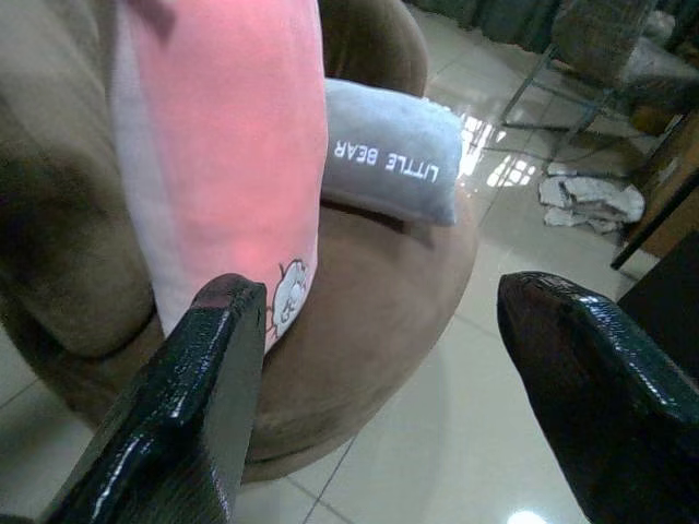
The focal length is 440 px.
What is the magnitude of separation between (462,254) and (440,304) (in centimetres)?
10.9

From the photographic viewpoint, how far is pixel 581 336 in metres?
0.072

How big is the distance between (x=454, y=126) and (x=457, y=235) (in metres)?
0.167

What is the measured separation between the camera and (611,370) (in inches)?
2.55

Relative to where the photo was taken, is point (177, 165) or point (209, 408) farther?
point (177, 165)

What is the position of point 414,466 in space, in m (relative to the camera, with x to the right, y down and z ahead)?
(0.120, 0.381, 0.811)

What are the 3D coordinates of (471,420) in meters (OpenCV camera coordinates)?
(0.245, 0.325, 0.888)

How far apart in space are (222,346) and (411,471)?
0.837 m

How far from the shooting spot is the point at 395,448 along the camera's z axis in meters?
0.821

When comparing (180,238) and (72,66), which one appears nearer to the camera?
(180,238)

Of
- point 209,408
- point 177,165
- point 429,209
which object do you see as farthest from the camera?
point 429,209

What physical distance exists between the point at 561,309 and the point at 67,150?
50.9cm

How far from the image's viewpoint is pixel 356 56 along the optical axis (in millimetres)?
815

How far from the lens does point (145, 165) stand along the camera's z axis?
0.872ft

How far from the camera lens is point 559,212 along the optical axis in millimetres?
1433

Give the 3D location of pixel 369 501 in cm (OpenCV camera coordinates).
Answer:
(3.5, 41.7, 75.8)

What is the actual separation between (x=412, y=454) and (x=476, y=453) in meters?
0.130

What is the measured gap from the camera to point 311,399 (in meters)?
0.486

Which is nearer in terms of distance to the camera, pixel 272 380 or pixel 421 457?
pixel 272 380

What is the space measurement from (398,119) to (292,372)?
1.141ft

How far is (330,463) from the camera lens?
787mm

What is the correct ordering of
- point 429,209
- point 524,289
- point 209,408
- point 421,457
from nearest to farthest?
point 209,408 → point 524,289 → point 429,209 → point 421,457

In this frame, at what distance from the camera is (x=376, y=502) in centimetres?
75.9
